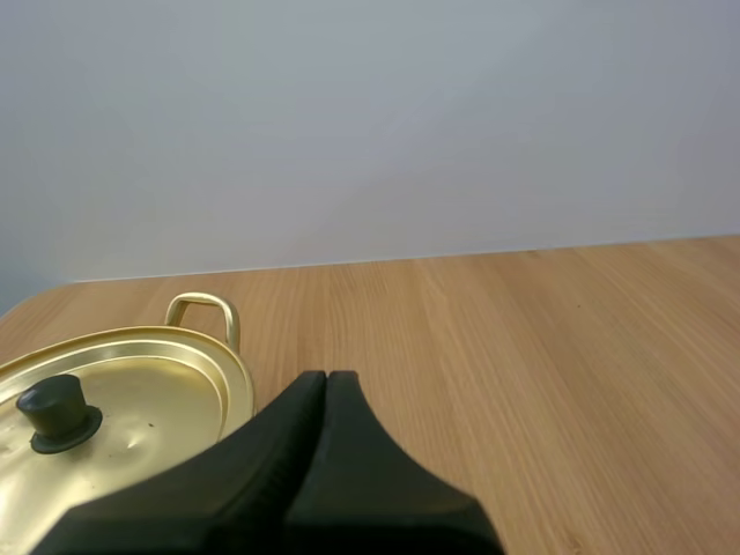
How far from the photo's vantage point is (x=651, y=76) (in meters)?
0.431

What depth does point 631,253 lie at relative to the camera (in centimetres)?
48.4

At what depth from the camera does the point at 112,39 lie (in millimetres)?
387

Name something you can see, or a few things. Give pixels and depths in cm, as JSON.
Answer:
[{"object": "black knob", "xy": [58, 409], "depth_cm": 19.3}]

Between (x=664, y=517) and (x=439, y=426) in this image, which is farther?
(x=439, y=426)

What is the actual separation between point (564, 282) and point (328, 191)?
0.837 ft

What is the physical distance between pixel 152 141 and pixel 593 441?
0.450 meters

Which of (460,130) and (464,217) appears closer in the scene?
(460,130)

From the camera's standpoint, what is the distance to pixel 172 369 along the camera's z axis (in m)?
0.249

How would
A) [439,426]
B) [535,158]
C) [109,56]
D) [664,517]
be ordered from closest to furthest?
[664,517] < [439,426] < [109,56] < [535,158]

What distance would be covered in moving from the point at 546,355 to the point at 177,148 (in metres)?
0.387

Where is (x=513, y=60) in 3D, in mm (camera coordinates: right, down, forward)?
(127, -201, 417)

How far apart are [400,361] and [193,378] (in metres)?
0.162

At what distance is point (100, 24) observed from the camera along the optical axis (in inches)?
14.98

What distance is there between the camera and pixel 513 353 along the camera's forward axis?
354 mm

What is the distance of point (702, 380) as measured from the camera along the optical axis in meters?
0.314

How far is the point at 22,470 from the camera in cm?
18.9

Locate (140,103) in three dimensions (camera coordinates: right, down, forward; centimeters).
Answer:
(-22.1, -16.1, 41.4)
